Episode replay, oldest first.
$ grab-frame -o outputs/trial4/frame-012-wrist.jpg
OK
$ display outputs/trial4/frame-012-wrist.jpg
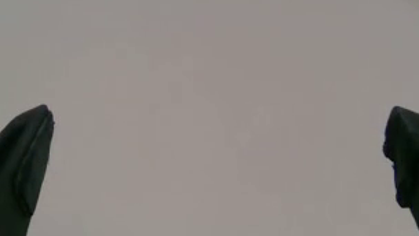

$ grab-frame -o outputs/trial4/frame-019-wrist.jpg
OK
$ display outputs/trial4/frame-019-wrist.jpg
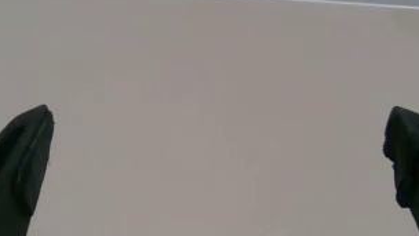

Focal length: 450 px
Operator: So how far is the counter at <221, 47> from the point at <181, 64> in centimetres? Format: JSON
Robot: {"answer_cm": 6.5}
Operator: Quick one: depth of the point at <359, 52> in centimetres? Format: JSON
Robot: {"answer_cm": 59.8}
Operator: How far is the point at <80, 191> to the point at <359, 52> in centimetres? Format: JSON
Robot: {"answer_cm": 40.1}
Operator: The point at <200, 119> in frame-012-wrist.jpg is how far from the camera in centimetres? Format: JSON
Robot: {"answer_cm": 43.1}
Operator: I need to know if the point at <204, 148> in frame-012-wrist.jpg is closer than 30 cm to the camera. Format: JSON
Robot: {"answer": false}
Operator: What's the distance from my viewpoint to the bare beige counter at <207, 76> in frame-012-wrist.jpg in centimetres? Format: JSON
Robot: {"answer_cm": 47.7}
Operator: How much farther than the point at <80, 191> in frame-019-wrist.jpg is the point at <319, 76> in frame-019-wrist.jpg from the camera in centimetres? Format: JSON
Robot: {"answer_cm": 16.0}
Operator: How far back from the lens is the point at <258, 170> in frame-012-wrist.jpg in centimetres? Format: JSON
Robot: {"answer_cm": 39.2}
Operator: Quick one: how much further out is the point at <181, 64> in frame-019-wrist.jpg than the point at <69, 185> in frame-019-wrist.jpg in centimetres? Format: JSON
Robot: {"answer_cm": 15.8}
